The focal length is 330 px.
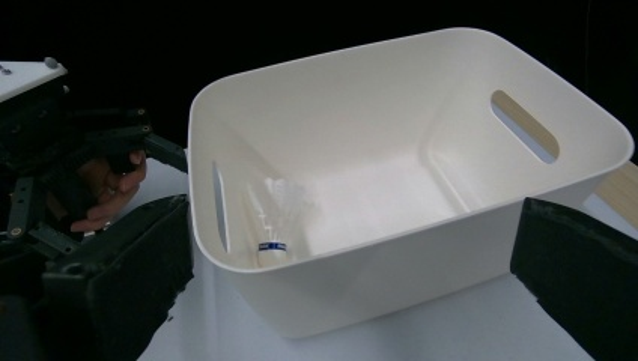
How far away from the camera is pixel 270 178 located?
343 millimetres

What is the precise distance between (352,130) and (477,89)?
4.97 inches

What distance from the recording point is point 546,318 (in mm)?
264

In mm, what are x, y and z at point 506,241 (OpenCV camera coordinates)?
(124, 40, 215)

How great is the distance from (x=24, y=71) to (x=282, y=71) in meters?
0.174

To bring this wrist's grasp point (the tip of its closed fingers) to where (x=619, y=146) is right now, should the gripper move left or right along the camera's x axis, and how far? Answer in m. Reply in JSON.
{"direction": "right", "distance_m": 0.175}

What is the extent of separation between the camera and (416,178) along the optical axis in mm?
362

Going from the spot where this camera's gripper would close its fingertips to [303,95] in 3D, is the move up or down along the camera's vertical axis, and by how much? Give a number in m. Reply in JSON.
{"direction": "up", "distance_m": 0.083}

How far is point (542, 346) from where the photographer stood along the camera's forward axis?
25.1 centimetres

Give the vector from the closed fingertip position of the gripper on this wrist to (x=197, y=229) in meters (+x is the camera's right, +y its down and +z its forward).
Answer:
(-0.070, 0.018, 0.053)

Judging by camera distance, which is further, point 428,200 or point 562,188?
point 428,200

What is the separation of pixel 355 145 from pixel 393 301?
0.171 meters

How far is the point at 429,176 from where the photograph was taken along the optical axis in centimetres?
36.2

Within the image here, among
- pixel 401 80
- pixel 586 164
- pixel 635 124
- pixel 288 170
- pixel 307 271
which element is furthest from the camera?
pixel 635 124

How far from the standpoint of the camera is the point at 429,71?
320 mm

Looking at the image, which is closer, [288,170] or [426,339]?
[426,339]

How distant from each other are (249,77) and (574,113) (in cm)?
24.3

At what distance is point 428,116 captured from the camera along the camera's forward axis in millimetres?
356

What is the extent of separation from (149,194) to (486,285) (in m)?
0.365

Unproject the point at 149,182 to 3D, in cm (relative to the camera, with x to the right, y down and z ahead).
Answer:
(-20.3, 0.3, 39.2)

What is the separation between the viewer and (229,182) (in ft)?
0.904

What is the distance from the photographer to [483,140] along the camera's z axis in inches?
12.53

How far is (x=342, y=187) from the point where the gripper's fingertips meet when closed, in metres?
0.250

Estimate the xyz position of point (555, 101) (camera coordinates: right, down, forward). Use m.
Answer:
(0.178, -0.059, 0.243)

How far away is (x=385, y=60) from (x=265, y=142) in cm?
13.5

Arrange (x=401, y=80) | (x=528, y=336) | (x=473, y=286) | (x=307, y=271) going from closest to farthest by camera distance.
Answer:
(x=307, y=271), (x=528, y=336), (x=473, y=286), (x=401, y=80)

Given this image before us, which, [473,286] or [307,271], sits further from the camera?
[473,286]
